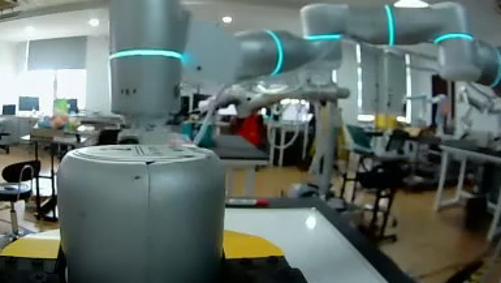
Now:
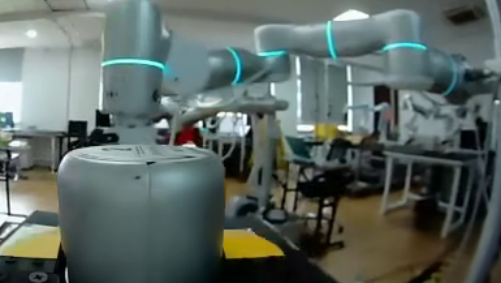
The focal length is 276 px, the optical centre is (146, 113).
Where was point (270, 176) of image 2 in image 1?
[330, 165]
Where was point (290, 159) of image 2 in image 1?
[351, 148]
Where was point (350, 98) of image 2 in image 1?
[409, 88]
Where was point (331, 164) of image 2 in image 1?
[389, 155]
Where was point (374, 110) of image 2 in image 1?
[431, 101]
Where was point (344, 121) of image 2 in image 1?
[403, 112]
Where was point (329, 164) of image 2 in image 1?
[388, 155]
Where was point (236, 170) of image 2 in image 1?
[298, 158]
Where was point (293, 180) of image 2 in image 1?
[353, 170]
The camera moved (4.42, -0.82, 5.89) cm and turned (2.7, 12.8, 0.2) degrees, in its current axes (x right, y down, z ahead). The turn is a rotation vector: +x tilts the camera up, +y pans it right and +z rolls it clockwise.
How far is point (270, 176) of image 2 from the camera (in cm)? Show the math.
Match in image 1: (330, 165)
Lens distortion: too large to triangulate
Depth by eye ≈ 213.1 cm
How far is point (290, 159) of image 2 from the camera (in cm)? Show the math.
Match in image 1: (351, 148)
Lens distortion: too large to triangulate
Depth by eye ≈ 224.4 cm
